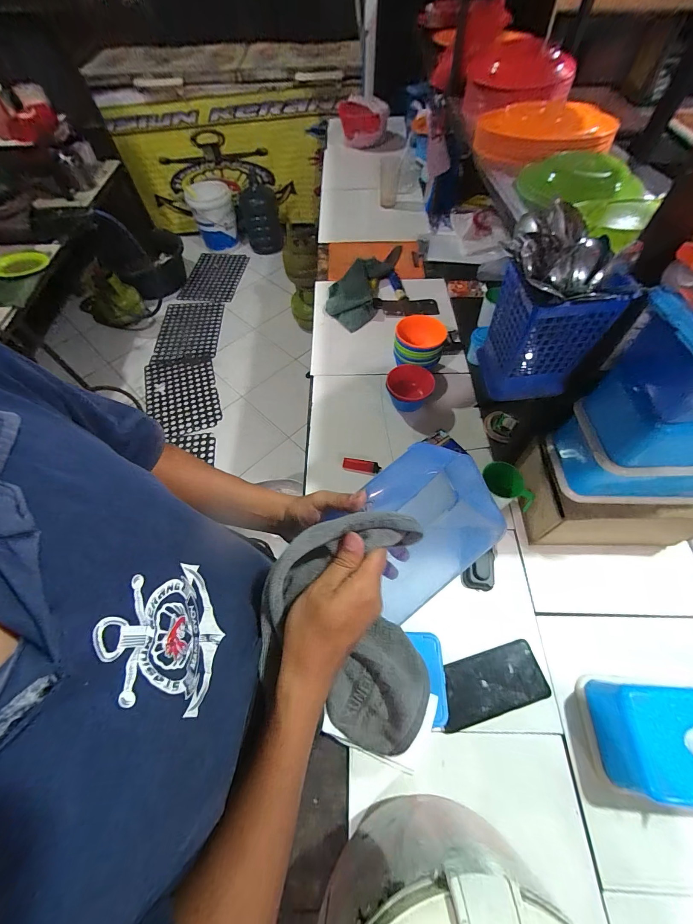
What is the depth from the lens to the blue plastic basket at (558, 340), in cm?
39.3
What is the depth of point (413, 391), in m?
0.719
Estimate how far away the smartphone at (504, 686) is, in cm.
49.2
